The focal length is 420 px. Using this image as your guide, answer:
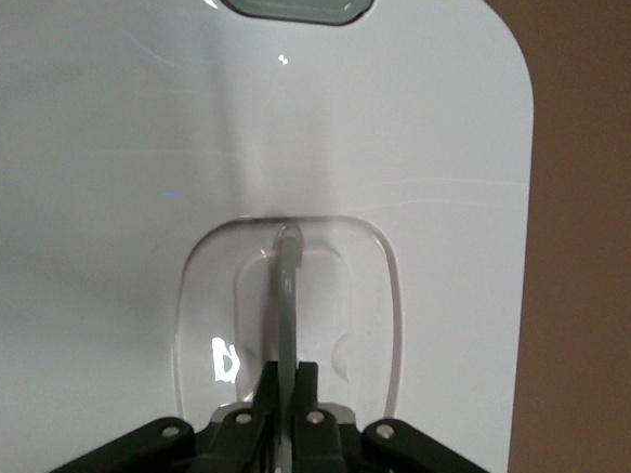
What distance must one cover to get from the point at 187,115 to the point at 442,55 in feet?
0.410

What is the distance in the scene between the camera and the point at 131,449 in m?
0.104

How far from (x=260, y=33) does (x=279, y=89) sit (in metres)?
0.025

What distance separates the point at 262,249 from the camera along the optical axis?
0.660 ft

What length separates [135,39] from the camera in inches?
6.79

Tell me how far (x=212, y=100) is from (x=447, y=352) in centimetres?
18.4

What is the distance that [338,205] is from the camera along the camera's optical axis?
0.675ft

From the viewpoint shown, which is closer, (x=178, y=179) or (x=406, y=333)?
(x=178, y=179)

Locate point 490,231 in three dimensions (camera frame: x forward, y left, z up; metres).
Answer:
(0.236, -0.099, 0.003)

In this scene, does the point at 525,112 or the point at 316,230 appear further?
the point at 525,112

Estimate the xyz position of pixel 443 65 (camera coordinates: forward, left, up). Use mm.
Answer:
(207, -63, 84)

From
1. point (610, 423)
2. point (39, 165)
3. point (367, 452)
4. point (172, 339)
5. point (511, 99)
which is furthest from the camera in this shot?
point (610, 423)

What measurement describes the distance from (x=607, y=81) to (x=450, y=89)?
0.682 ft

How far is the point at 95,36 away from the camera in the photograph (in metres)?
0.169

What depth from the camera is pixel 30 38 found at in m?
0.164

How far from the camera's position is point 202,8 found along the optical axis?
177mm

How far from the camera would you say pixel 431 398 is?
0.241 metres

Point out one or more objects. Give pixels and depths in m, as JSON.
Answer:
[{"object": "thin grey handle", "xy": [288, 293], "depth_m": 0.176}, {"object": "lid", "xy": [108, 195], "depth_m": 0.180}]
